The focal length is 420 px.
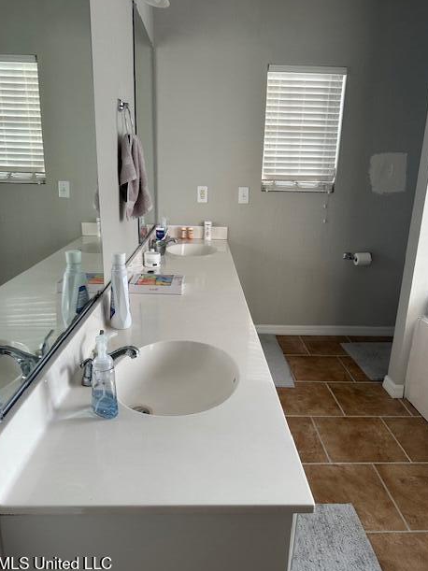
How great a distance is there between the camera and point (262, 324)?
3578mm

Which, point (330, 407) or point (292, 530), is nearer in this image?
point (292, 530)

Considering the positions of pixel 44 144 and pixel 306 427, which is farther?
pixel 306 427

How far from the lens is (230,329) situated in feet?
4.95

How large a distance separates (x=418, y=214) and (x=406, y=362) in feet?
2.94

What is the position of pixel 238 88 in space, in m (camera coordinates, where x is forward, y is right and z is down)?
(3.08, 0.18, -1.43)

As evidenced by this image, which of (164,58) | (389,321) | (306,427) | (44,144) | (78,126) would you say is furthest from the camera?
(389,321)

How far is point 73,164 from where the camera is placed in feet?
3.87

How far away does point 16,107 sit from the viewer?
0.84 meters

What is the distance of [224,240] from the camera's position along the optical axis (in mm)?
3280

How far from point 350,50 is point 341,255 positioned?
1.49m

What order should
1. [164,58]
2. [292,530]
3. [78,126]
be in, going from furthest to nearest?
1. [164,58]
2. [78,126]
3. [292,530]

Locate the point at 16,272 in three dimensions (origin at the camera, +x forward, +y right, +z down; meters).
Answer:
(0.87, -0.41, -0.03)

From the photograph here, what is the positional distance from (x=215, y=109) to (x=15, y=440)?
2822 mm

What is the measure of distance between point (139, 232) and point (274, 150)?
1.36 metres

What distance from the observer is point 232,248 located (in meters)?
3.37

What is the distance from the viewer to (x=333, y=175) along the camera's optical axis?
3.28 metres

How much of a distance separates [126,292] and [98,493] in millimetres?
819

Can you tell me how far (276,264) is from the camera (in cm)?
344

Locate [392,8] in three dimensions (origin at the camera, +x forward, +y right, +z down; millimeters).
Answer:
(2991, 1262, -1949)

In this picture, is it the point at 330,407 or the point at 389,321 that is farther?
the point at 389,321

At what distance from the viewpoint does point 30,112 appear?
2.99 ft

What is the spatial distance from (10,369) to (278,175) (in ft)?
9.11
